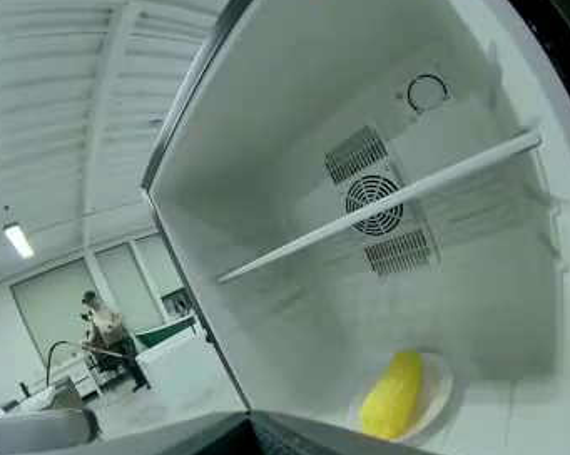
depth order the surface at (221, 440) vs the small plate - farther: the small plate
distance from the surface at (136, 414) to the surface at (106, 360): 1555 mm
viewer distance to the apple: no apple in this image
